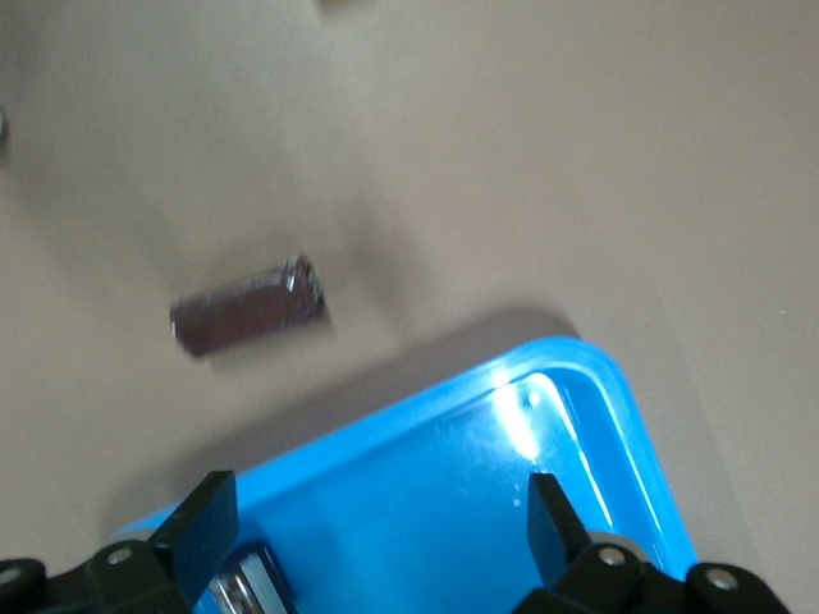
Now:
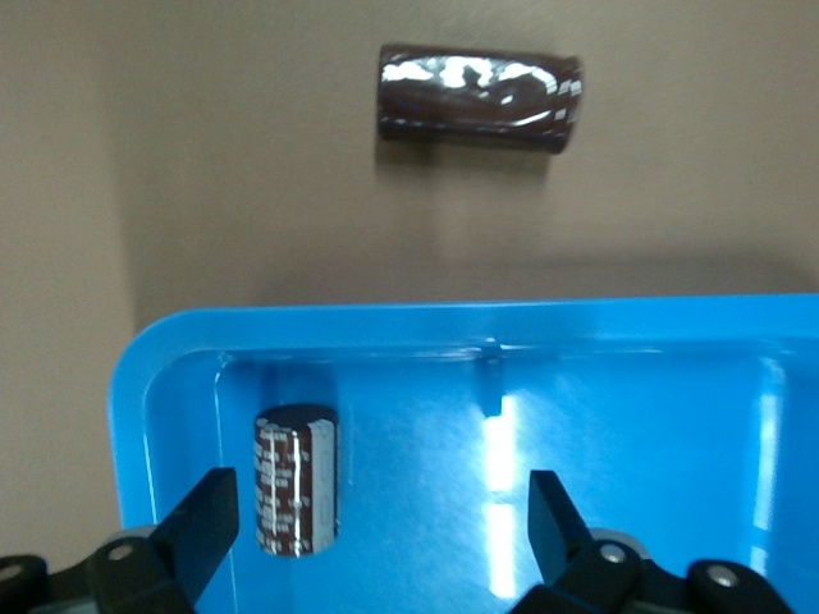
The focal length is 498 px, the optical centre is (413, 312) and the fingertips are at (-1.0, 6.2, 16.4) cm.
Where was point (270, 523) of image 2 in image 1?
out of view
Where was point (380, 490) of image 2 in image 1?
[330, 576]
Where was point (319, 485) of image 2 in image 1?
[266, 603]
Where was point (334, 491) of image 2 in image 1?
[284, 600]
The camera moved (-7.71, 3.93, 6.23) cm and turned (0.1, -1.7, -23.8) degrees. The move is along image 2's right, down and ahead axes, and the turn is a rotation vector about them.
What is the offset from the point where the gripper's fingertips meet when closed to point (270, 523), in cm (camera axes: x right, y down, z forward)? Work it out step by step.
Same point in image 1: out of view, so can't triangulate
Depth ≈ 16.8 cm
Right of the camera = (x - centre x) × depth / focal length = (270 - 413) × 16.8 / 498 = -4.8 cm
Down from the camera = (y - centre y) × depth / focal length = (523 - 312) × 16.8 / 498 = 7.1 cm
Offset = (right, down, depth) - fingertips = (-4.8, 7.1, 16.8) - (-1.0, 6.2, 16.4) = (-3.8, 0.9, 0.4) cm
If I closed now, would that point be between the fingertips? maybe
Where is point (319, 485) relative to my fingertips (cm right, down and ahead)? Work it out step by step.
Same point in image 1: (266, 603)
Lens distortion: small
Without the rotation = (266, 603) rotated by (-0.1, 1.7, 23.8) degrees = (178, 521)
Shift in x = 178 - 319 = -141 px
Pixels from centre = 178 - 413 = -235 px
Depth = (focal length × move right - pixels from centre × move ahead) / shift = (498 × (-7.71) - (-235) × 6.23) / (-141) = (-3839.58 - (-1464.05)) / (-141) = -2375.53 / (-141) = 16.8 cm
Right of the camera = (x - centre x) × depth / focal length = (319 - 413) × 16.8 / 498 = -3.2 cm
Down from the camera = (y - centre y) × depth / focal length = (485 - 312) × 16.8 / 498 = 5.8 cm
Offset = (right, down, depth) - fingertips = (-3.2, 5.8, 16.8) - (-1.0, 6.2, 16.4) = (-2.2, -0.4, 0.4) cm
If I closed now, would that point be between the fingertips? maybe
